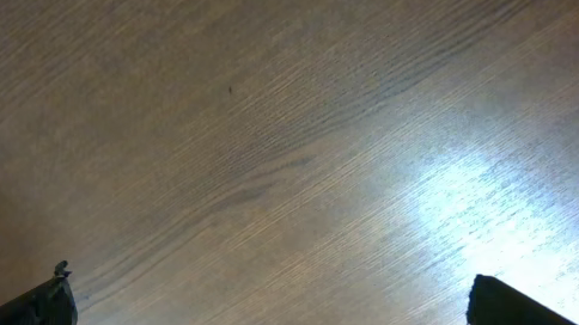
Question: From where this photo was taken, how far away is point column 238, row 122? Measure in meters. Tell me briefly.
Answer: Looking through the camera, point column 238, row 122 is about 0.314 meters away.

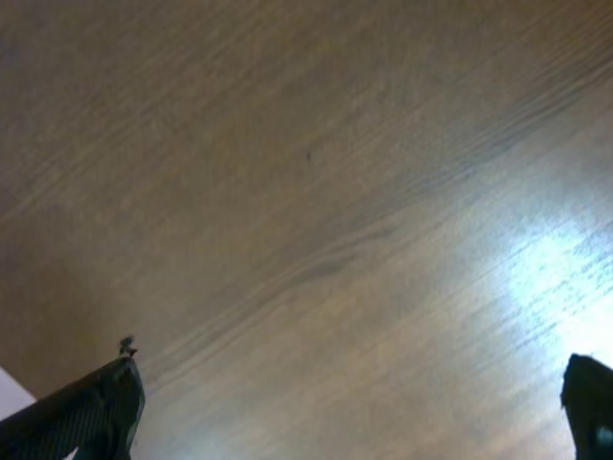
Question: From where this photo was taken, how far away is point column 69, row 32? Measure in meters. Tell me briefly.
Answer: Looking through the camera, point column 69, row 32 is about 0.296 meters away.

